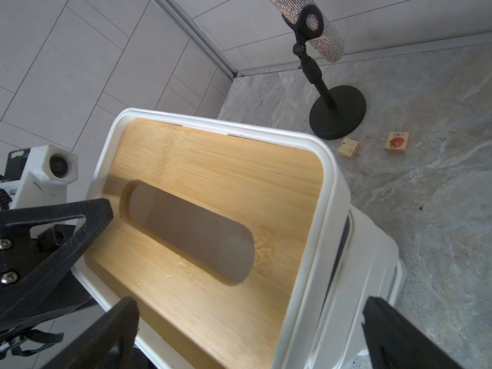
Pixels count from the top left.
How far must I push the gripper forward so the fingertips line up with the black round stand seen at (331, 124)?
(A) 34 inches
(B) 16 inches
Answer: (B)
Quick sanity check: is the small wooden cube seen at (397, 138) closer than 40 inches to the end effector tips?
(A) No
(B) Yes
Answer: (B)
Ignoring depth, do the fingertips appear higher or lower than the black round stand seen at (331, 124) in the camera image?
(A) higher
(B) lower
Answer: (B)
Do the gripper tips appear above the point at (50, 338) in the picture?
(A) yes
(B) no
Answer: (A)
